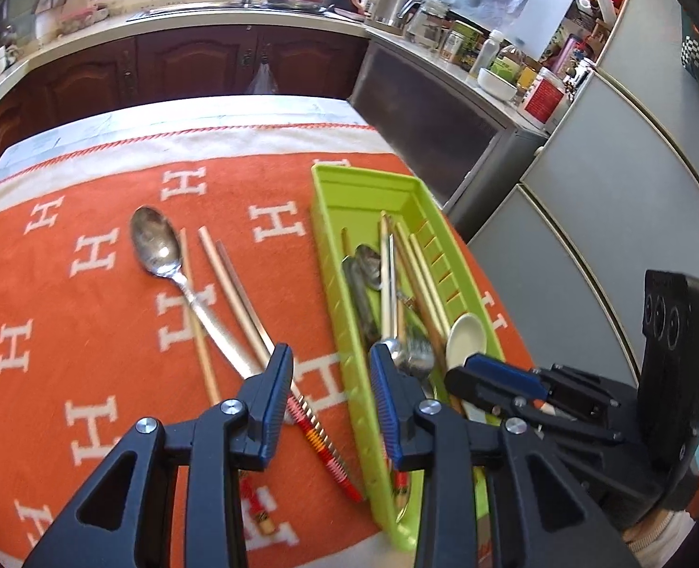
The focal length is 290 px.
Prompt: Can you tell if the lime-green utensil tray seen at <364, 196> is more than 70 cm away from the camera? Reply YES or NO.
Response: NO

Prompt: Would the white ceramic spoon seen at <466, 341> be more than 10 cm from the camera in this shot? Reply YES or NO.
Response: YES

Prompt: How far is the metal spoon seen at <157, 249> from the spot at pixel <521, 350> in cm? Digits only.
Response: 35.8

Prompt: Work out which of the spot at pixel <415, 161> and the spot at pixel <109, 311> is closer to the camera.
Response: spot at pixel <109, 311>

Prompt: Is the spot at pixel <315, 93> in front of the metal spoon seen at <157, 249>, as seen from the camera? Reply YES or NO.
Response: NO

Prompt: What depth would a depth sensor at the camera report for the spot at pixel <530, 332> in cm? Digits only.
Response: 60.2

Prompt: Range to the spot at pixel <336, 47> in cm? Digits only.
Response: 74.7

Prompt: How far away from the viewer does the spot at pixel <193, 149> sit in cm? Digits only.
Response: 28.3

